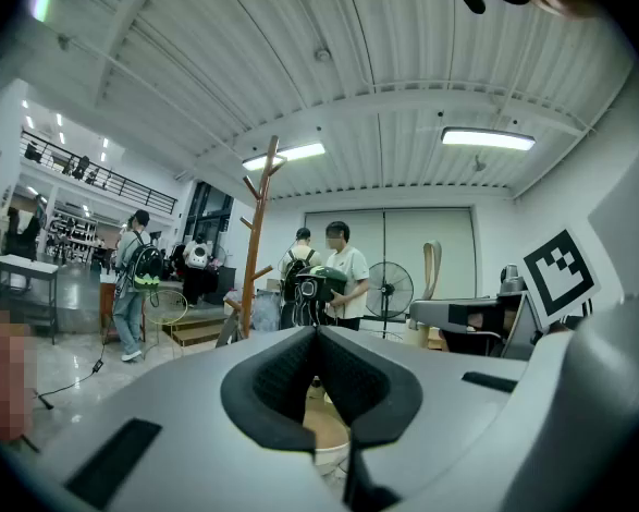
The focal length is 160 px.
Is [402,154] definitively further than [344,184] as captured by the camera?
No

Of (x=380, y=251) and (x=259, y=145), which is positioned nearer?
(x=259, y=145)

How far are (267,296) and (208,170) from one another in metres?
3.006

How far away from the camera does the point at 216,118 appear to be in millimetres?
1704

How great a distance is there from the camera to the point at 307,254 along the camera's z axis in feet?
6.249

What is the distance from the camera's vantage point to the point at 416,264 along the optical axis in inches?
125.80

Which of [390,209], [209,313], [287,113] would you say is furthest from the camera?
[390,209]

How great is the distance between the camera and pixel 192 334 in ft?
6.437

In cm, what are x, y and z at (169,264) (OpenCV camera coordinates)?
(-788.1, 52.1, 683.7)

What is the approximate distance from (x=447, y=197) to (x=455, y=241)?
93.6 cm

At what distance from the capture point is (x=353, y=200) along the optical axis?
3626mm

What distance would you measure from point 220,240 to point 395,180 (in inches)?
228.86

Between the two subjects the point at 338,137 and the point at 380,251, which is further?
the point at 380,251

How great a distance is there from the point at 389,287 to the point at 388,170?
6.967 ft

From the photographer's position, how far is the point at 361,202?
354.6cm

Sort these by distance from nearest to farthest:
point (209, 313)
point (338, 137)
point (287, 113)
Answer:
point (287, 113) < point (338, 137) < point (209, 313)

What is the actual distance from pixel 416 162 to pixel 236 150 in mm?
3195

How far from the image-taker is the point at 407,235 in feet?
10.786

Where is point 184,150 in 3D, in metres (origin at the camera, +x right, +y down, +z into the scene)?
(-2.621, -2.018, 2.278)

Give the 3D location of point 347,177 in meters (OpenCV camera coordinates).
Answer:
(0.590, -1.626, 3.154)

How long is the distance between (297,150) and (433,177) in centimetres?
268.9

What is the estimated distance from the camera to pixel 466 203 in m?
2.705

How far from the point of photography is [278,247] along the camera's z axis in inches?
167.68
